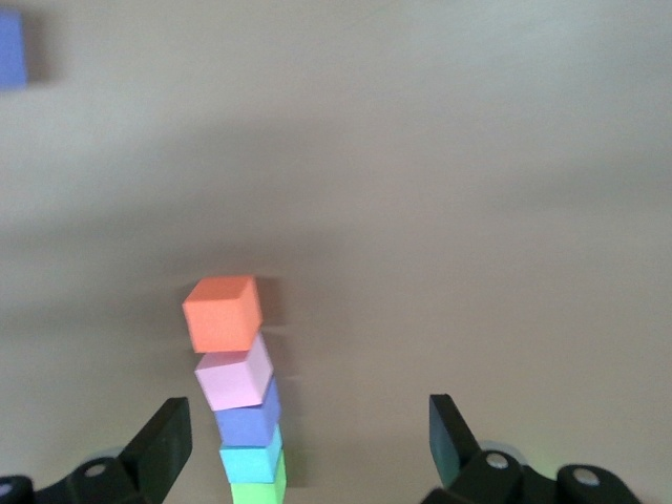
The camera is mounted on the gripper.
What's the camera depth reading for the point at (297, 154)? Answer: The camera is 41.4 centimetres from the point at (297, 154).
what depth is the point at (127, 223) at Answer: Its depth is about 45.5 centimetres.
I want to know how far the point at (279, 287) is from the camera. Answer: About 47.6 centimetres.
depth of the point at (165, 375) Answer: Looks like 53.9 centimetres.
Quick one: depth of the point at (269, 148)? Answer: It's 41.3 centimetres away.
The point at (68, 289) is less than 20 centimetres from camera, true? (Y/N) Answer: N.
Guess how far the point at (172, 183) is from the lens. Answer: Approximately 43.4 centimetres.
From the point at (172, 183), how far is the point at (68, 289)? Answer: Looks like 20.4 centimetres.
